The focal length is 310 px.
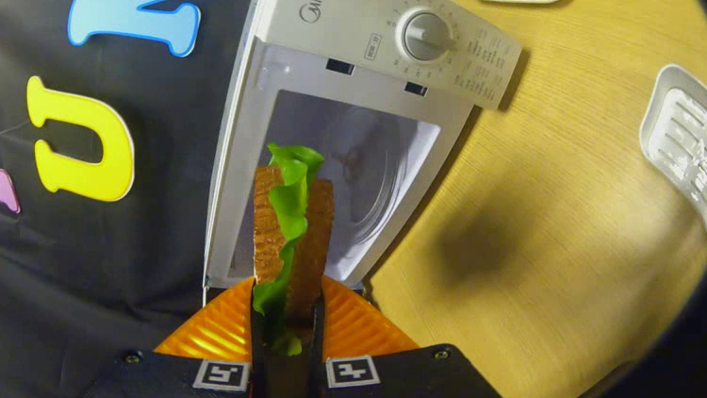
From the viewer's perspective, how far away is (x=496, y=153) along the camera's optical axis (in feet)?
0.981

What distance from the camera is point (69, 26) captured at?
276 millimetres

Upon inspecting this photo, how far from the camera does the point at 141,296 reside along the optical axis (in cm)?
64.9

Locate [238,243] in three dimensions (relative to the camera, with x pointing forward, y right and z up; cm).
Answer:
(33.0, -12.9, -6.2)

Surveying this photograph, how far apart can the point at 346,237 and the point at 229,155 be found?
0.262 m

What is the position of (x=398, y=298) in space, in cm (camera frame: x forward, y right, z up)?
(43.2, 7.4, -17.1)

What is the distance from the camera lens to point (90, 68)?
35.2 centimetres

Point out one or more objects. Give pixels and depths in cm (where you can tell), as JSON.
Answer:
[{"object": "sandwich", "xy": [293, 235], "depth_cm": 10.8}, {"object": "white rack", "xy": [689, 137]}, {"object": "microwave oven", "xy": [368, 51], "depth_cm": 18.4}, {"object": "table", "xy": [562, 182]}]

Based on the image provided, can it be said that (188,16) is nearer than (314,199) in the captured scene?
No

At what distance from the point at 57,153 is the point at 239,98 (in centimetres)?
59.1

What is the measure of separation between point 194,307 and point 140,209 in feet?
1.140

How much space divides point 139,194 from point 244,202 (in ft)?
1.496

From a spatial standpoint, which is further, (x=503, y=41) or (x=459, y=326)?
(x=459, y=326)

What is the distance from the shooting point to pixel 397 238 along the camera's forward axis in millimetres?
451

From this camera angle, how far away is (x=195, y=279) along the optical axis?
71.1cm

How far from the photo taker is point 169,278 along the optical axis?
676mm

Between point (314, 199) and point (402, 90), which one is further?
point (402, 90)

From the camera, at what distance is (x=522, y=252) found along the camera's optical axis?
0.263 m
